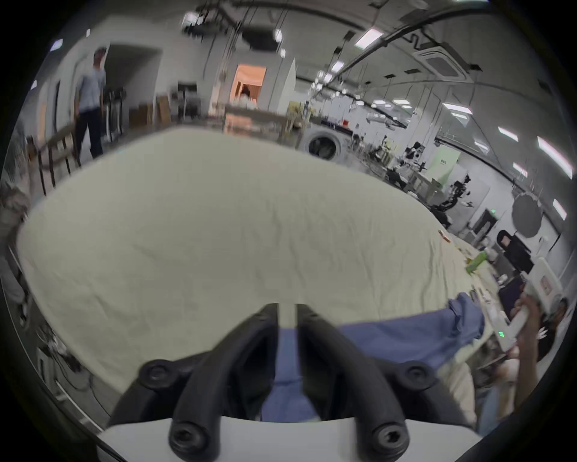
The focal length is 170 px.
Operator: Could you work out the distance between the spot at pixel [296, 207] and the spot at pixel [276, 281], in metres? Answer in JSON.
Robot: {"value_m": 0.231}
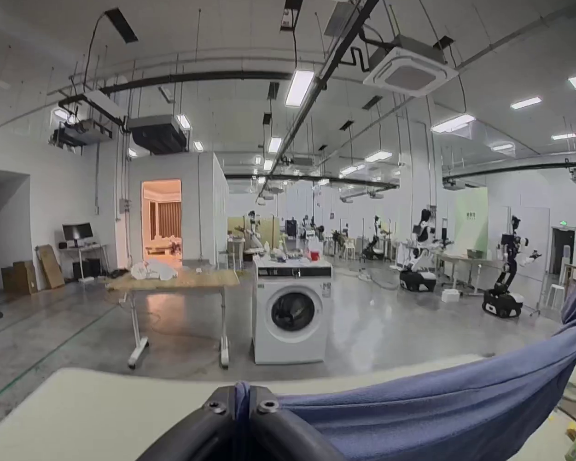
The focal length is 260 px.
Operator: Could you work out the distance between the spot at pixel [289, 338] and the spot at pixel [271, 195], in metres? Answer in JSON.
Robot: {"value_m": 6.486}
